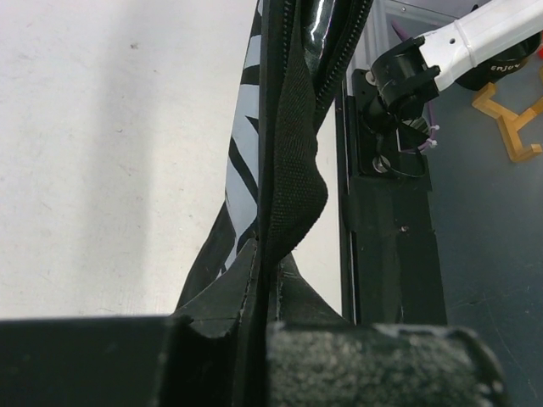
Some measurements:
Question: Depth order question: does the surface at (486,167) come after the surface at (75,161) going away from the camera?
Answer: Yes

Question: what depth is the surface at (534,280) at
No need to be exact. Don't use digits.
Answer: Five hundred seventy millimetres

Question: Where along the depth axis is the surface at (279,41), counting from the camera? No need to be exact. Don't use digits.
Answer: One hundred sixteen millimetres

